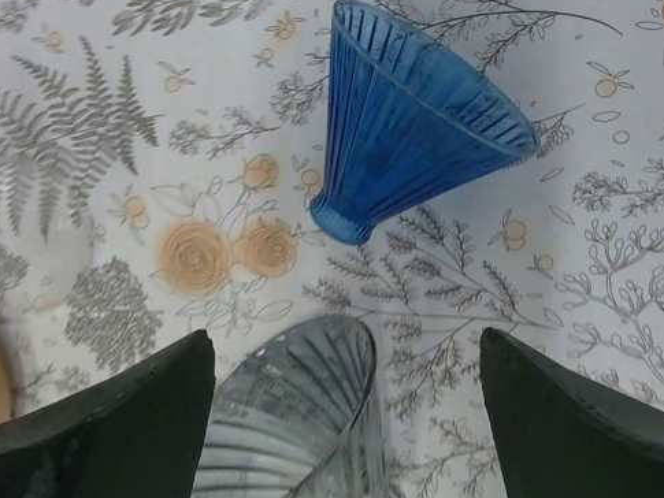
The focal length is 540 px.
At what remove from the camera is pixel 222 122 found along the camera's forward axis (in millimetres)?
277

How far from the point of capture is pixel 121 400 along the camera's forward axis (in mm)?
94

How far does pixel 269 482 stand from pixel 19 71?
0.261 metres

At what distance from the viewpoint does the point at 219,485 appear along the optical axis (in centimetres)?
28.5

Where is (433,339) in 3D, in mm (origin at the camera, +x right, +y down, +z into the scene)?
(49, 44, 257)

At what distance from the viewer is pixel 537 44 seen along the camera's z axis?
0.794ft

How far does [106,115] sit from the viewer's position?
291mm

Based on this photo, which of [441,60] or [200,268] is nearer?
[441,60]

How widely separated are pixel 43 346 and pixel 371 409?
0.190 m

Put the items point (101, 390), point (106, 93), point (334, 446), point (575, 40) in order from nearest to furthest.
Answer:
1. point (101, 390)
2. point (575, 40)
3. point (334, 446)
4. point (106, 93)

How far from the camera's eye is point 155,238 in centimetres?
28.8

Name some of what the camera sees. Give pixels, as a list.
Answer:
- grey see-through cone dripper (297, 422)

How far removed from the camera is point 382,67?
18.8 centimetres

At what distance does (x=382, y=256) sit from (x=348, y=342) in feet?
0.153

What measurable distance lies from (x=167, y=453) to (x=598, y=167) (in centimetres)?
21.5

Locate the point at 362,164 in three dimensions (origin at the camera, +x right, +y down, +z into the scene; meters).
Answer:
(0.012, -0.032, 0.206)

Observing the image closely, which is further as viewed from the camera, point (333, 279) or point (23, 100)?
point (23, 100)

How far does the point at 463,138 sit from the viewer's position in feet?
0.612
